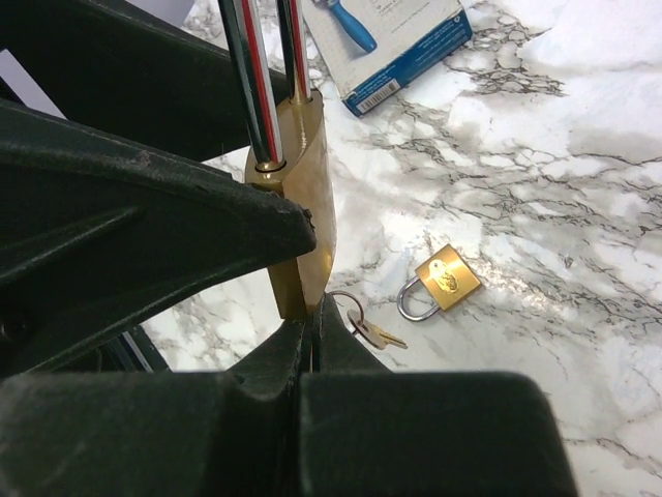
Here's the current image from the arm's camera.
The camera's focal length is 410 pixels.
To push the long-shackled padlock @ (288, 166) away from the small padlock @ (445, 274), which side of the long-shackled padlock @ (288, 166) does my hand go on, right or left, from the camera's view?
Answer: right
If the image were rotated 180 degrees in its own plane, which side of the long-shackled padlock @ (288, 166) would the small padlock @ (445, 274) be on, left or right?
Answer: left
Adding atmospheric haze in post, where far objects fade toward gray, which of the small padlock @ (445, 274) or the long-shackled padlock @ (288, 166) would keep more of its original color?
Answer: the long-shackled padlock
